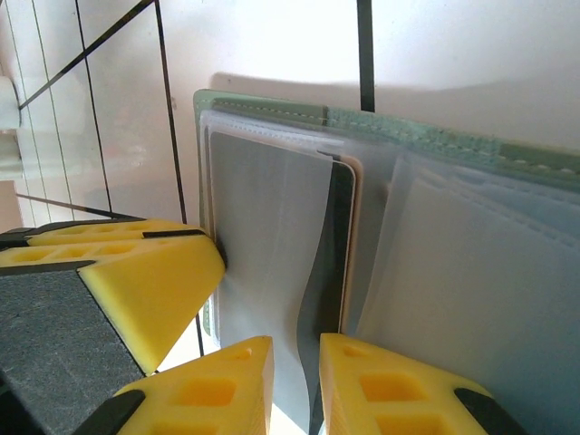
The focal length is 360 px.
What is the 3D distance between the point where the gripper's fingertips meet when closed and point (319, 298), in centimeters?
1.5

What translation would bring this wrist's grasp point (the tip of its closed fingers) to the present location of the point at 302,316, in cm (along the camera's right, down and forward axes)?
(0.1, -0.8, 0.6)

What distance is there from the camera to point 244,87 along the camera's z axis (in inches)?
4.59

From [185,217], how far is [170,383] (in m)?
0.104

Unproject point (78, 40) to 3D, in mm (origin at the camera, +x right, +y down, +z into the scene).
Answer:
(-131, -112, 220)

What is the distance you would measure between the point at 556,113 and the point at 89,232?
0.138m

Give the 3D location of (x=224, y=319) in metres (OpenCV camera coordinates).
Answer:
(-0.024, 0.036, 0.132)

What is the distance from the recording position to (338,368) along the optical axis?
0.232ft

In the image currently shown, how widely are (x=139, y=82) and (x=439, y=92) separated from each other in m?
0.147

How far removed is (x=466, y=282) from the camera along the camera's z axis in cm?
6.9

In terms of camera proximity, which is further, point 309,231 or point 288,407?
point 288,407

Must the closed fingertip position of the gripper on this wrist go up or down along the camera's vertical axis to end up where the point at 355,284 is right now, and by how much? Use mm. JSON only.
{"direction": "up", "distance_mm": 19}

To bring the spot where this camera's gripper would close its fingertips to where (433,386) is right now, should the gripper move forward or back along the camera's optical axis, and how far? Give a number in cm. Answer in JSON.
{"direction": "back", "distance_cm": 3.0}

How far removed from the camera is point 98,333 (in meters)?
0.092

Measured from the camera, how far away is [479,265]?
0.067 metres

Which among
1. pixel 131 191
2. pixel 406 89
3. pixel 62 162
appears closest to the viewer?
pixel 406 89

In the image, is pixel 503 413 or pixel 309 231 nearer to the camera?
pixel 503 413

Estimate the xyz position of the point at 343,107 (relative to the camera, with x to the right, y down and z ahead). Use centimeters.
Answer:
(1.3, -2.9, 9.1)

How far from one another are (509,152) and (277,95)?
6.6cm

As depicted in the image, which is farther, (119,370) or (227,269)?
(227,269)

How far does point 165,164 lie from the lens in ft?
0.545

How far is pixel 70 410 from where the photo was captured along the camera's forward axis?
3.76 inches

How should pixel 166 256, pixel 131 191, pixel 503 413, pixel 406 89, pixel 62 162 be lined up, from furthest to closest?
pixel 62 162, pixel 131 191, pixel 166 256, pixel 406 89, pixel 503 413

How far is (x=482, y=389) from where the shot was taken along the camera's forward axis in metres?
0.066

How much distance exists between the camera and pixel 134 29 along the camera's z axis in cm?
16.4

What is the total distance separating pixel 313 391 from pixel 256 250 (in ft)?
0.144

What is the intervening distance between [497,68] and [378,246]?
0.042m
